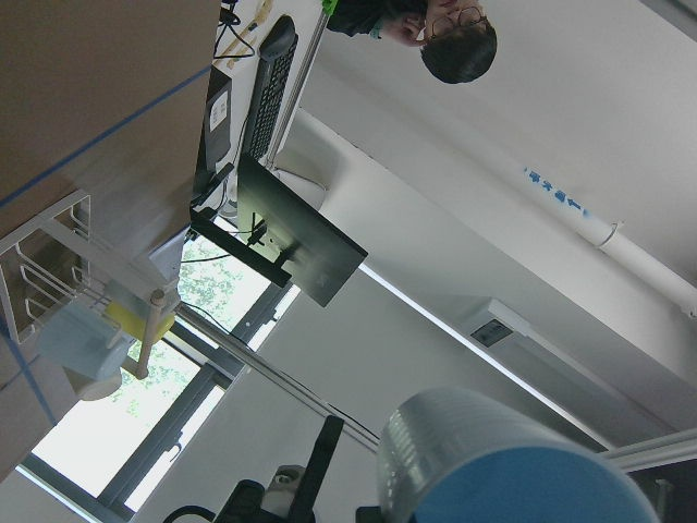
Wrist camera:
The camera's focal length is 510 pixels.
**Question:** What depth would a depth sensor at the camera report for the spot at (2, 446)?
**Answer:** Roughly 93.1 cm.

**Question:** Along the viewing direction, how far away is the spot at (392, 467)?
**Answer:** Roughly 18.9 cm.

**Question:** which is deeper the spot at (36, 215) or the spot at (558, 95)
**Answer:** The spot at (558, 95).

**Question:** Which is more close to camera, the spot at (602, 490) or the spot at (403, 126)?
**Answer:** The spot at (602, 490).

**Question:** the spot at (676, 390) further than 200 cm from cam
**Answer:** Yes.

